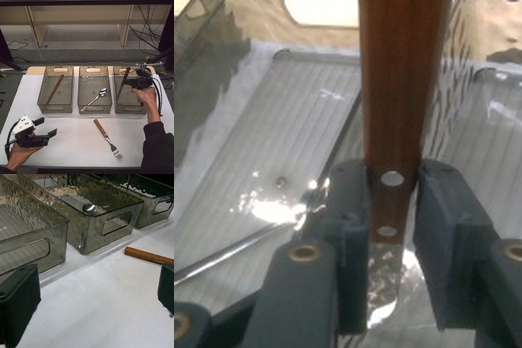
> What is the depth value of point 496,122? Reply in plain English.
Estimated at 26.1 cm.
> For this image, determine the depth of point 444,140. Reply in plain English.
25.8 cm or so.
> how far between point 444,140 and point 496,122
Reply in plain English.
My estimate is 3.9 cm.
> What's the range from the camera to point 228,295? Reply in plain English.
Point 228,295 sits about 26.2 cm away.
> Estimate how far from the lens point 381,197 is. Reply in plain English.
8.9 cm, roughly.
> Camera-to-point 290,27 range? Reply in plain English.
Depth: 33.5 cm.
